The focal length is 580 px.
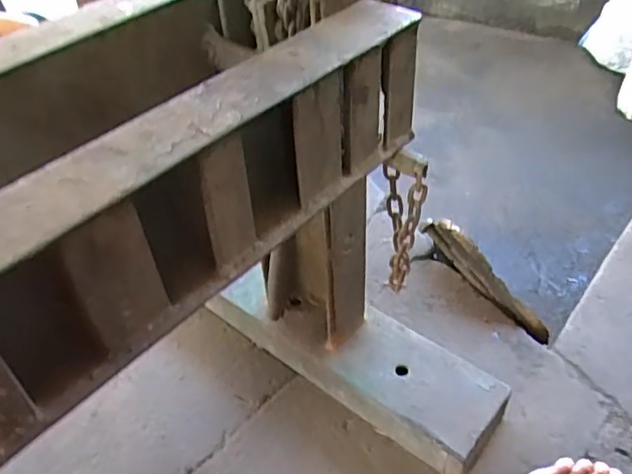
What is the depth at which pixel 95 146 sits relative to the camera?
369 mm

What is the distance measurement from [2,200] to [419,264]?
810 mm

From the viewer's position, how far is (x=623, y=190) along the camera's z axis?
2.564 metres

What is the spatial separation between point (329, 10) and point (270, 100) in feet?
0.514

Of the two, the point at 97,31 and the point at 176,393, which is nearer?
the point at 97,31

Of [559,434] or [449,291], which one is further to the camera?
[449,291]

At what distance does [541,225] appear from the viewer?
95.17 inches

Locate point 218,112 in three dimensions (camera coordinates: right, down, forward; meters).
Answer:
(-0.065, -0.083, 0.386)

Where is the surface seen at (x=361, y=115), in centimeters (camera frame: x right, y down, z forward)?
(3.9, -10.5, 49.8)

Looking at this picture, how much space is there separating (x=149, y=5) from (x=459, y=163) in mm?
2375

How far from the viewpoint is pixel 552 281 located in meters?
2.131

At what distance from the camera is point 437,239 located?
1.035 m

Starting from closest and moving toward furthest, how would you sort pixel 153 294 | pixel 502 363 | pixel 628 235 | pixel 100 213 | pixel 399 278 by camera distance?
pixel 100 213
pixel 153 294
pixel 399 278
pixel 502 363
pixel 628 235

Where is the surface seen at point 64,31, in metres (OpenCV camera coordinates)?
(-0.221, -0.181, 0.508)

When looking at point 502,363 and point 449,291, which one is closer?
point 502,363

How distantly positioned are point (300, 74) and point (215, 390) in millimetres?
574

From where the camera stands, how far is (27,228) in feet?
1.023

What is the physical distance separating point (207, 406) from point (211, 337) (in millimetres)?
128

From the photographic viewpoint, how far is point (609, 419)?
0.791 metres

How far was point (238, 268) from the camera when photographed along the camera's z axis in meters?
0.449

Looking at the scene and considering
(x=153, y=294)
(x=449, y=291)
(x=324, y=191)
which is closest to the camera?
(x=153, y=294)

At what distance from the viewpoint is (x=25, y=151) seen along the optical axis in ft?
1.725

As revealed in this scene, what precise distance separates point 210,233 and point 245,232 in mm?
34
